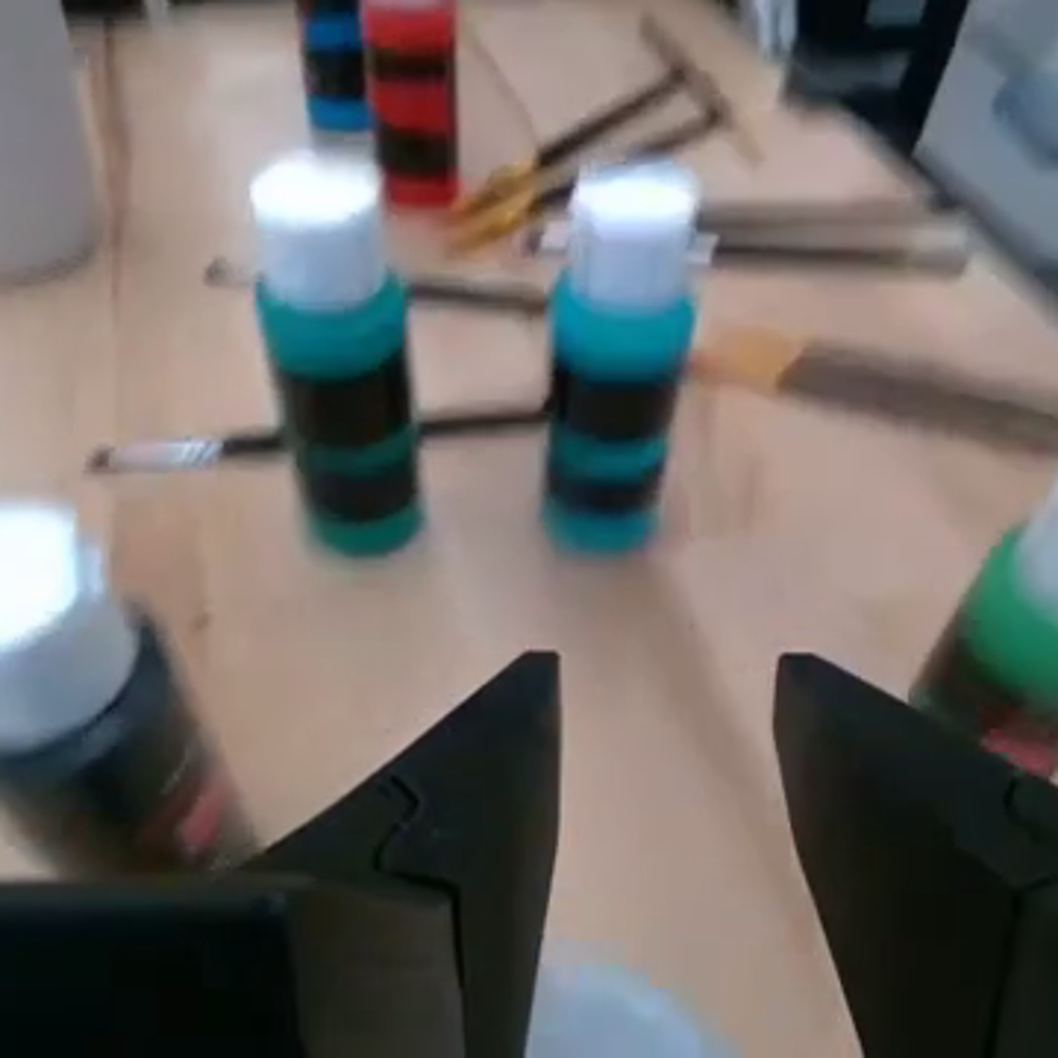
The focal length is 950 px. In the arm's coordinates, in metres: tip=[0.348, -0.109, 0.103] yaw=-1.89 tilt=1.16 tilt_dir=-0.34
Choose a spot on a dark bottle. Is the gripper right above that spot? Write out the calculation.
Dark bottle: at (51, 706)
Spot straight below the gripper: (612, 1032)
Gap right in the image ≈ -0.081 m
Gap up in the image ≈ 0.009 m
Image right, in the arm's axes = (cos(yaw), sin(yaw)) = (cos(-1.89), sin(-1.89)) = (-0.314, -0.949)
Image up, in the arm's axes = (-sin(yaw), cos(yaw)) = (0.949, -0.314)
Move = gap right · image right + gap up · image up = -0.081 · (-0.314, -0.949) + 0.009 · (0.949, -0.314) = (0.034, 0.074) m
New position = tip + move = (0.348, -0.109) + (0.034, 0.074) = (0.382, -0.035) m
Length of the move = √(0.034² + 0.074²) = 0.081 m
Lined up (within 0.02 m)? 0.081 ≥ 0.02, so no
